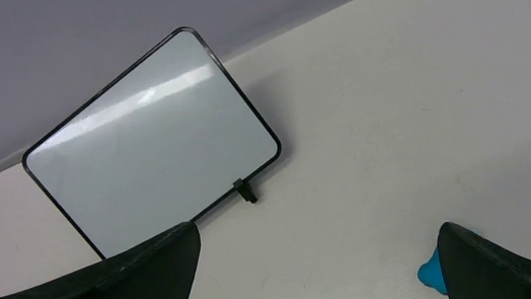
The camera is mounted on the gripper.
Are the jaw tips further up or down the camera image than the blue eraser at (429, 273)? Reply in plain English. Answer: The jaw tips are further up in the camera image.
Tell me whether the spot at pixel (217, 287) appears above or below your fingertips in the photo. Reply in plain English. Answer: In the photo, the spot at pixel (217, 287) is below the fingertips.
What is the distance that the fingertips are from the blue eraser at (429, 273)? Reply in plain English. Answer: The distance separating the blue eraser at (429, 273) from the fingertips is 29.1 cm.
